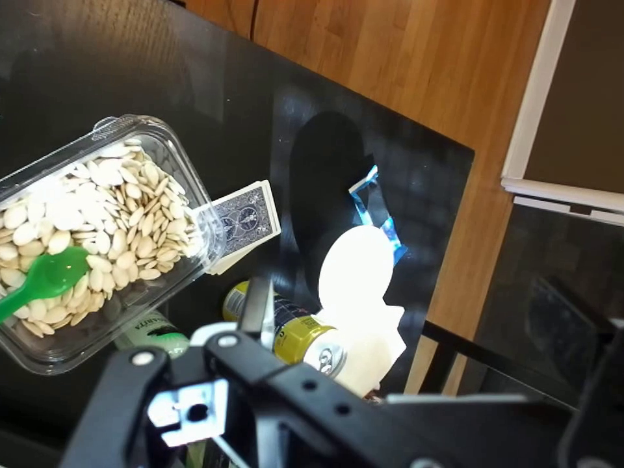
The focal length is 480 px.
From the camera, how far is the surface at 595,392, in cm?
about 8.9 cm
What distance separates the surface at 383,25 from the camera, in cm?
about 160.5 cm
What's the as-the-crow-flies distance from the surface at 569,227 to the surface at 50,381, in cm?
about 295.2 cm
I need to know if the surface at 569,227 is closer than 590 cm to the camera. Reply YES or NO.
YES
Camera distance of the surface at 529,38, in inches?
about 83.8 in
